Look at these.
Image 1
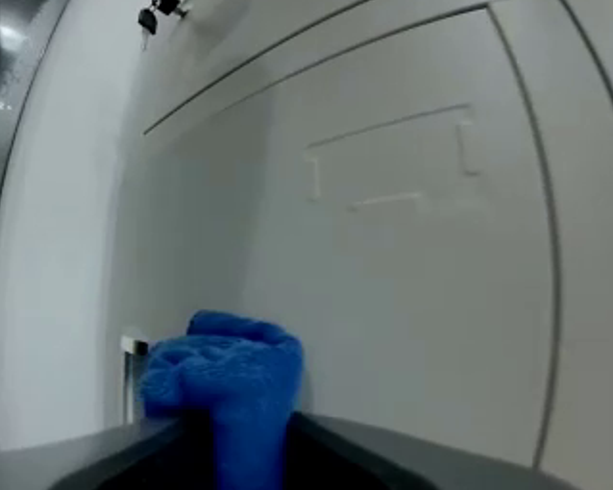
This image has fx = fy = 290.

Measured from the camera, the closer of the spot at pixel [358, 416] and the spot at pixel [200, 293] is the spot at pixel [358, 416].
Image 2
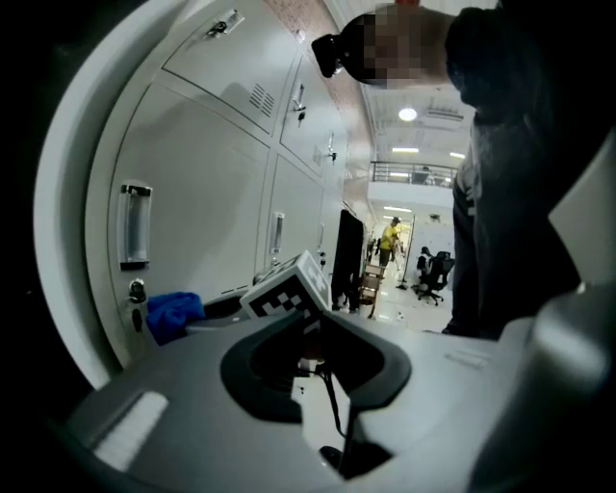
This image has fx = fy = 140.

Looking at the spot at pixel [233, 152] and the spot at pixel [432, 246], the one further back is the spot at pixel [432, 246].
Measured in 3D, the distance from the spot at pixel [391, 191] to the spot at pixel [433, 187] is 125.8 centimeters.
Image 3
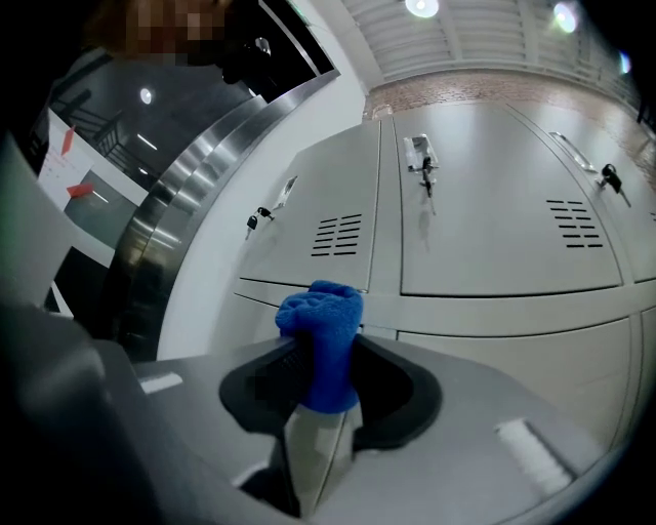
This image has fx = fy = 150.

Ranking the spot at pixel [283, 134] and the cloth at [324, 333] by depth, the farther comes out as the spot at pixel [283, 134].
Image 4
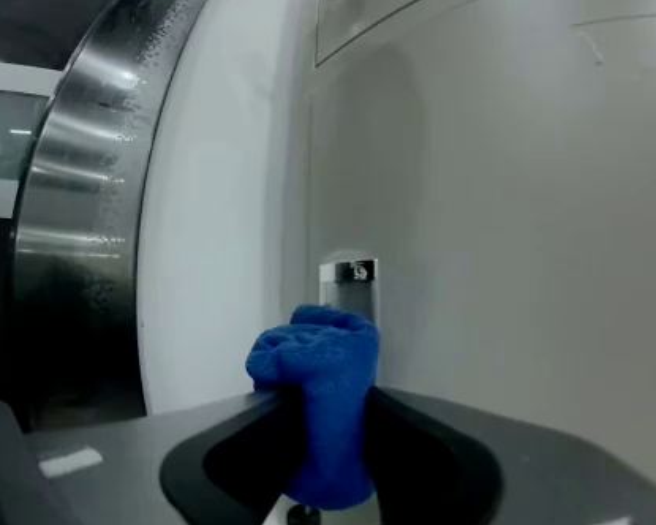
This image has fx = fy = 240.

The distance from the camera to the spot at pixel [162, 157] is 16.5 centimeters.
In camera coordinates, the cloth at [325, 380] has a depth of 9.0 centimeters.
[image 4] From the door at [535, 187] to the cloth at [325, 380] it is 11.5 centimeters.
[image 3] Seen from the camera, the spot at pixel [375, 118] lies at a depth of 31.7 centimeters.
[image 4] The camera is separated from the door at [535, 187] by 7.5 centimeters.
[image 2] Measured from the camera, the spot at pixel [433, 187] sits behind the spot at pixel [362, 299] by 139.7 centimeters.
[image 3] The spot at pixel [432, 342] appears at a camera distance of 9.8 centimeters.
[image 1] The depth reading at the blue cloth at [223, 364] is 9.3 centimeters.
